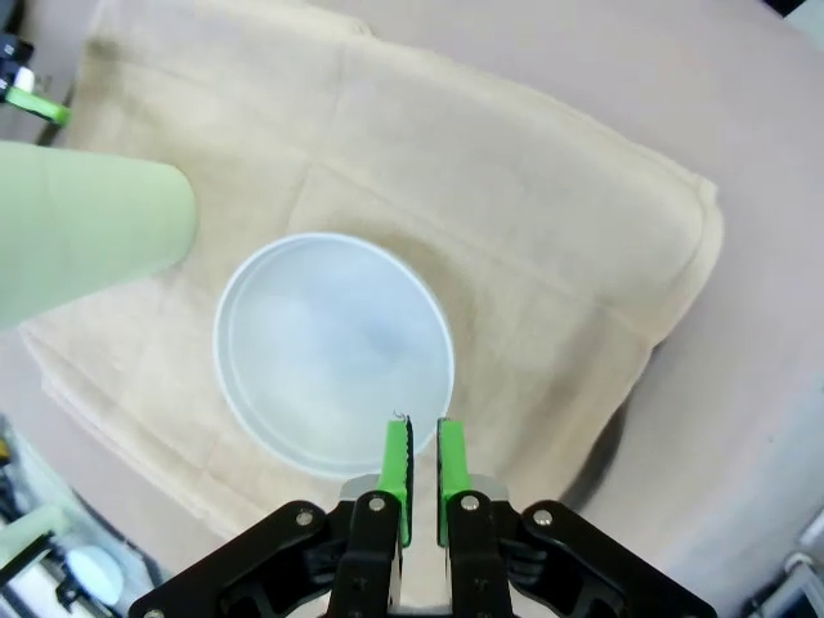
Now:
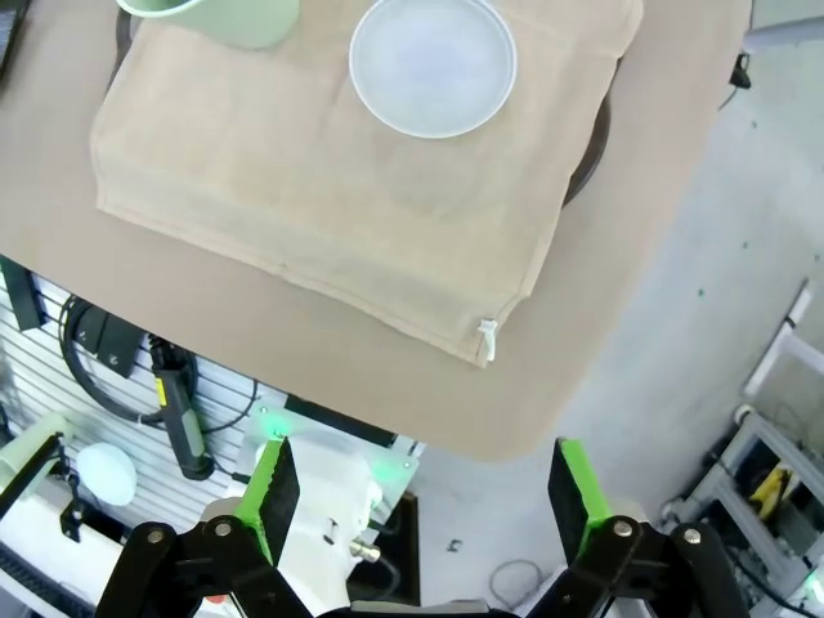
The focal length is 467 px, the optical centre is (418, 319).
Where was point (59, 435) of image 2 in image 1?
[51, 535]
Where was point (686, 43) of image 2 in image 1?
[786, 283]
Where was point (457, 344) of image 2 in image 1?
out of view
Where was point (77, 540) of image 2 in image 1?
[70, 611]
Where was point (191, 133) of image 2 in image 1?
[101, 358]
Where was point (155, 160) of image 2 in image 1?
[74, 375]
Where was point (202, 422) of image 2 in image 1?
hidden
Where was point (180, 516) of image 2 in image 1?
out of view
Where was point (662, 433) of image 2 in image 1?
[705, 578]
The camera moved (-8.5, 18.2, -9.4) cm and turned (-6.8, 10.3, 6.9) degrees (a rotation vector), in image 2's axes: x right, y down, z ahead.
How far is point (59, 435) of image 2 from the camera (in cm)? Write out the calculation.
Match in image 1: (51, 535)
Lens distortion: too large to triangulate
Depth: about 54.2 cm
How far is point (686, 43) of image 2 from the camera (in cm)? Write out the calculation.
Match in image 1: (786, 283)
Lens distortion: too large to triangulate
Depth: about 31.8 cm
